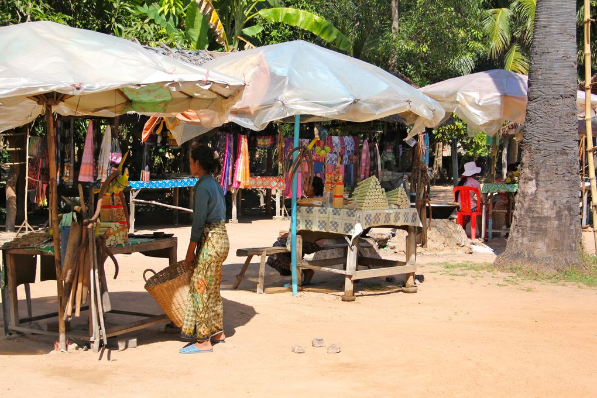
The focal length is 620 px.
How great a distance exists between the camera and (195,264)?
16.9ft

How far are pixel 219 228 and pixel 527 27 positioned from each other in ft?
67.9

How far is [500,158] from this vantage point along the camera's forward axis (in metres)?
30.8

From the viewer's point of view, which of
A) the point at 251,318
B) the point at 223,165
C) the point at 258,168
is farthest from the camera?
the point at 258,168

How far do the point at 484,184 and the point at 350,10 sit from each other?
31.8ft

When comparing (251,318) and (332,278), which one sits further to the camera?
(332,278)

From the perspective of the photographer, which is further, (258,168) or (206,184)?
(258,168)

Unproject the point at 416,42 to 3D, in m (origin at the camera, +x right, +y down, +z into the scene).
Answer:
(3.57, -4.74, 18.92)

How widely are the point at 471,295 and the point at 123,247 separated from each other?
4.30 metres

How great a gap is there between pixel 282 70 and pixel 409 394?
387 cm

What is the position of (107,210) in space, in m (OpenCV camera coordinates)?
(-1.61, 0.10, 5.27)

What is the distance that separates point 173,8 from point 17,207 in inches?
283

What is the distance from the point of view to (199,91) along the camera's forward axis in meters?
5.31

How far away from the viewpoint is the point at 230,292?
7.46 meters

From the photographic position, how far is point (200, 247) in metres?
5.11

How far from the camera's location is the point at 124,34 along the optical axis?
1483cm

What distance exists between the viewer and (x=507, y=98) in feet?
31.1

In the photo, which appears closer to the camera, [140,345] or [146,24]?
[140,345]

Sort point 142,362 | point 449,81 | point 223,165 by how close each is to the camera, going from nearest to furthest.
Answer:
point 142,362 → point 449,81 → point 223,165

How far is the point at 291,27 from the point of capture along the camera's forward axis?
20.0 metres

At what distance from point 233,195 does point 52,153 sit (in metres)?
10.1

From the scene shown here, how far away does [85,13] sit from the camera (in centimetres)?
1498

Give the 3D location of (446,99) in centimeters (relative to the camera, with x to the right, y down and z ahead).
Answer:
(226, -152, 953)
